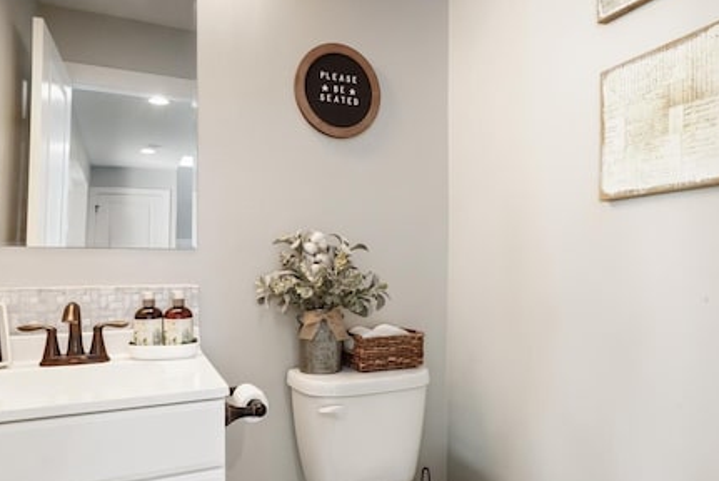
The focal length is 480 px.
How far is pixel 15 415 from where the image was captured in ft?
2.63

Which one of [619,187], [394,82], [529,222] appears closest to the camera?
[619,187]

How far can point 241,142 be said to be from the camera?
1526 millimetres

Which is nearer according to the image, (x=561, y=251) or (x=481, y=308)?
(x=561, y=251)

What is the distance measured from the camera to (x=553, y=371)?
1385mm

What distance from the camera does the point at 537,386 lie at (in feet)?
4.69

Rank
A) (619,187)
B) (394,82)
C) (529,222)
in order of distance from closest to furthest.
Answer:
(619,187)
(529,222)
(394,82)

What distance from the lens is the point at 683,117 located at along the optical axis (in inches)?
42.1

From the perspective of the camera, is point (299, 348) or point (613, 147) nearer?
point (613, 147)

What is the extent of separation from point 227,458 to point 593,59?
5.09 ft

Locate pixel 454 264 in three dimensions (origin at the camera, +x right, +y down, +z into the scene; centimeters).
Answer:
(35, 9, 181)

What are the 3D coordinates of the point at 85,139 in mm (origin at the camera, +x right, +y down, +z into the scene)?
(-796, -291, 1372)

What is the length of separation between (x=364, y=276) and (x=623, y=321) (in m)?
0.74

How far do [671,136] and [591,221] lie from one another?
0.28 meters

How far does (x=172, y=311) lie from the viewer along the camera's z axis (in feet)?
4.36

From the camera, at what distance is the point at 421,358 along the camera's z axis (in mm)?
1548

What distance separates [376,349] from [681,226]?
2.77 feet

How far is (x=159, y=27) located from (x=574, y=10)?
1189 mm

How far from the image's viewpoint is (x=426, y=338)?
179 centimetres

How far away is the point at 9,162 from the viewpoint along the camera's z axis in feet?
4.16

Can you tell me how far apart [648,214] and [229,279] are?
3.75 feet

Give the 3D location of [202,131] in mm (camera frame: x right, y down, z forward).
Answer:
(-486, -334, 1477)

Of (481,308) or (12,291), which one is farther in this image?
(481,308)
